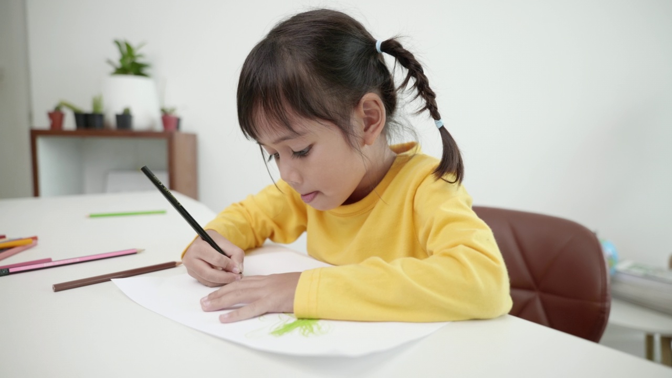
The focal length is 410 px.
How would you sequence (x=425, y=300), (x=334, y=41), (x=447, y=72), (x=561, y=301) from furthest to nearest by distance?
(x=447, y=72), (x=561, y=301), (x=334, y=41), (x=425, y=300)

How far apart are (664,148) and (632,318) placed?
0.86 meters

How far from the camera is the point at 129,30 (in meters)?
1.98

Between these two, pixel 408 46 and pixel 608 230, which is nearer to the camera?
pixel 408 46

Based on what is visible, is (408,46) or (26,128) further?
(26,128)

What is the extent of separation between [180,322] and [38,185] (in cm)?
172

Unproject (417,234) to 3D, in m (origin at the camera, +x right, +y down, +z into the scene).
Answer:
(0.13, 0.07, 0.67)

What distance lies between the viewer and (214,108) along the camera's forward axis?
2.01 metres

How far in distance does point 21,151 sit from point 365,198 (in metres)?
2.12

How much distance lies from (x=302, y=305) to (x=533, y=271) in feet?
1.99

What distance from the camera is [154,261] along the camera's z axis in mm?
660

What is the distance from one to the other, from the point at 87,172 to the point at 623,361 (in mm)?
2279

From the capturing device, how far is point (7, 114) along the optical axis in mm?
2029

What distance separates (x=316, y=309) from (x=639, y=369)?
0.29 meters

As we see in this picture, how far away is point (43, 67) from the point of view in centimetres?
195

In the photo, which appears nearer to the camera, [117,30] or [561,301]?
[561,301]

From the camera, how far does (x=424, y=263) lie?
1.49 ft

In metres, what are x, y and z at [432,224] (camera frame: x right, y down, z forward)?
(0.13, 0.05, 0.56)

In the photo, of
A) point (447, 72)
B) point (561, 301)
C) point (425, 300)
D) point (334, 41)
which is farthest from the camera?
point (447, 72)

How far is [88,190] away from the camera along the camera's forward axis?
2062 millimetres

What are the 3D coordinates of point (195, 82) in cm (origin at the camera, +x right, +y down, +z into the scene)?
(-69, -53, 201)

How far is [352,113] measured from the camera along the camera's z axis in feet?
2.13

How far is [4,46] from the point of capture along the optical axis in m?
1.96
